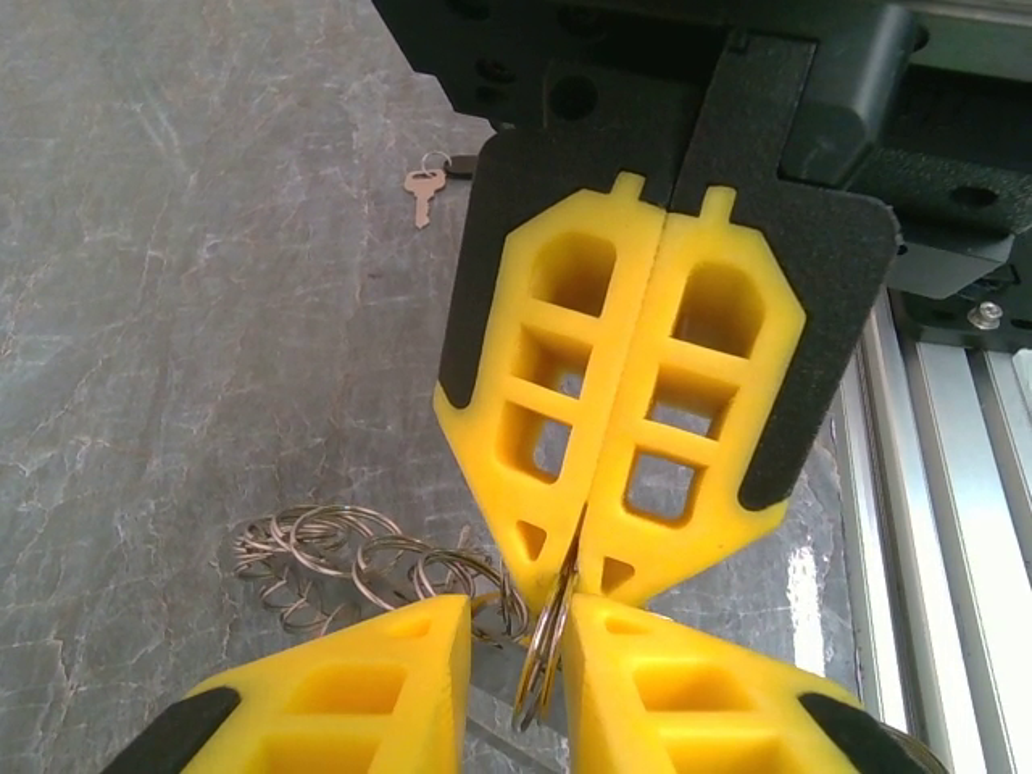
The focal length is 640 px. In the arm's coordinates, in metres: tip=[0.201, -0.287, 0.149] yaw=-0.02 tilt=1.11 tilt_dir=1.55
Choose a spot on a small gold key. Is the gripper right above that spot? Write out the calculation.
Small gold key: at (424, 189)
Going straight down, the gripper lands at: (524, 757)
Offset right in the image: about -0.054 m
Offset up in the image: about 0.298 m
Image right, in the arm's axes = (cos(yaw), sin(yaw)) = (cos(-0.02), sin(-0.02)) = (1.000, -0.020)
Image up, in the arm's axes = (-sin(yaw), cos(yaw)) = (0.020, 1.000)
Move = offset right * image right + offset up * image up = -0.054 * (1.000, -0.020) + 0.298 * (0.020, 1.000) = (-0.048, 0.299) m
Goal = tip + move = (0.201, -0.287) + (-0.048, 0.299) = (0.153, 0.012) m
Distance to move = sqrt((-0.048)^2 + 0.299^2) = 0.303 m
Lined up (within 0.02 m)? 0.303 >= 0.02, so no
